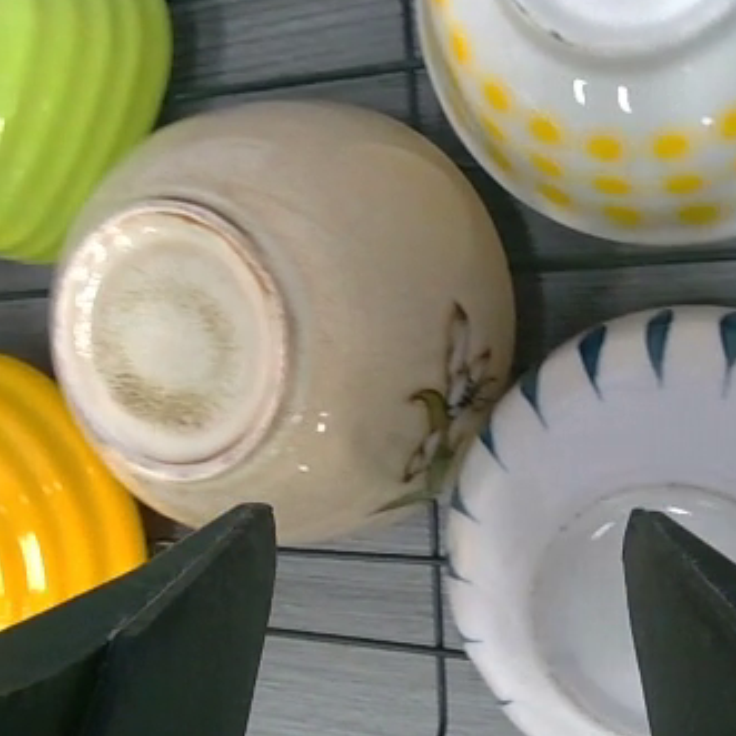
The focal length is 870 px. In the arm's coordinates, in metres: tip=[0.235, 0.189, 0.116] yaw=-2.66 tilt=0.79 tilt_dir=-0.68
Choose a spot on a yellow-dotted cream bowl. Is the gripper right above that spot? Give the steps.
Yellow-dotted cream bowl: pixel (668, 67)
Where the gripper would land: (500, 497)
Gap right in the image ~ 0.031 m
Gap up in the image ~ 0.079 m
Image right, in the arm's axes = (cos(yaw), sin(yaw)) = (cos(-2.66), sin(-2.66)) = (-0.886, -0.463)
Image up, in the arm's axes = (-sin(yaw), cos(yaw)) = (0.463, -0.886)
Move = gap right * image right + gap up * image up = 0.031 * (-0.886, -0.463) + 0.079 * (0.463, -0.886) = (0.009, -0.084) m
New position = tip + move = (0.235, 0.189) + (0.009, -0.084) = (0.244, 0.105) m
Length of the move = sqrt(0.009**2 + (-0.084)**2) = 0.084 m
Lined up (within 0.02 m)? 0.084 >= 0.02, so no
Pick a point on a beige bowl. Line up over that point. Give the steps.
Beige bowl: pixel (283, 290)
Where the gripper would land: (500, 497)
Gap right in the image ~ -0.040 m
Gap up in the image ~ 0.040 m
Image right, in the arm's axes = (cos(yaw), sin(yaw)) = (cos(-2.66), sin(-2.66)) = (-0.886, -0.463)
Image up, in the arm's axes = (-sin(yaw), cos(yaw)) = (0.463, -0.886)
Move = gap right * image right + gap up * image up = -0.040 * (-0.886, -0.463) + 0.040 * (0.463, -0.886) = (0.054, -0.017) m
New position = tip + move = (0.235, 0.189) + (0.054, -0.017) = (0.289, 0.172) m
Length of the move = sqrt(0.054**2 + (-0.017)**2) = 0.057 m
Already lined up (within 0.02 m)? 0.057 >= 0.02, so no
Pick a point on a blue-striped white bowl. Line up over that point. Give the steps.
Blue-striped white bowl: pixel (721, 419)
Where the gripper would land: (500, 497)
Gap right in the image ~ 0.042 m
Gap up in the image ~ 0.018 m
Image right, in the arm's axes = (cos(yaw), sin(yaw)) = (cos(-2.66), sin(-2.66)) = (-0.886, -0.463)
Image up, in the arm's axes = (-sin(yaw), cos(yaw)) = (0.463, -0.886)
Move = gap right * image right + gap up * image up = 0.042 * (-0.886, -0.463) + 0.018 * (0.463, -0.886) = (-0.029, -0.035) m
New position = tip + move = (0.235, 0.189) + (-0.029, -0.035) = (0.206, 0.154) m
Length of the move = sqrt((-0.029)**2 + (-0.035)**2) = 0.045 m
Already lined up (within 0.02 m)? 0.045 >= 0.02, so no
